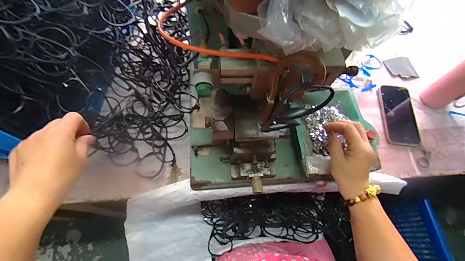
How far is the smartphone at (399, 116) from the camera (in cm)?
56.0
